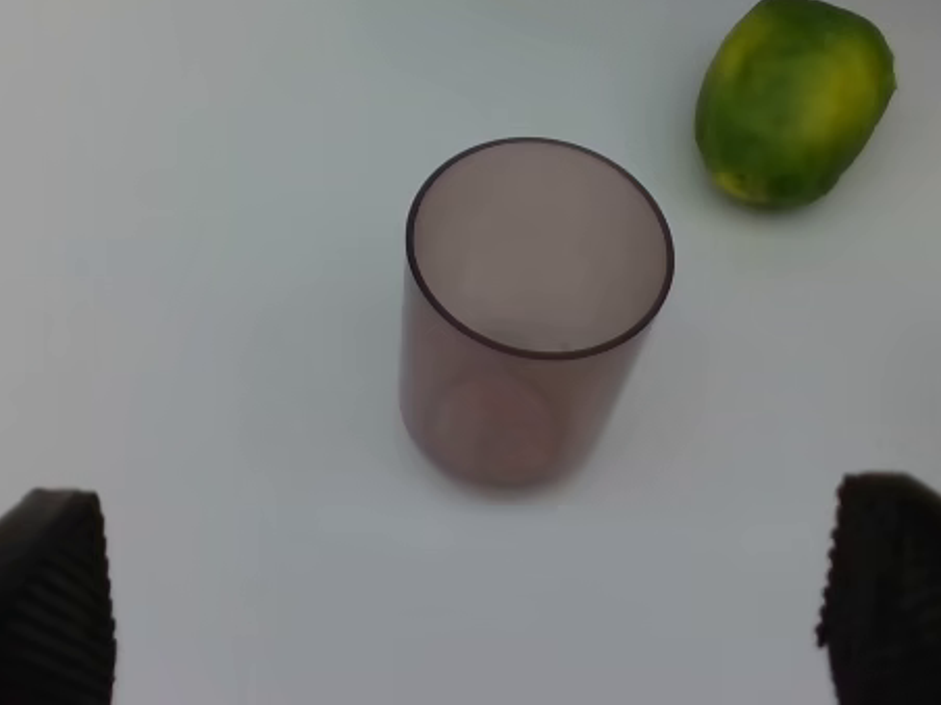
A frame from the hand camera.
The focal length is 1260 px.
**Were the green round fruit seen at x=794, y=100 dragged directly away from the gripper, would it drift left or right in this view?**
Right

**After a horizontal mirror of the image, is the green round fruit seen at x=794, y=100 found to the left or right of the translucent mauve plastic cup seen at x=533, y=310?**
Left

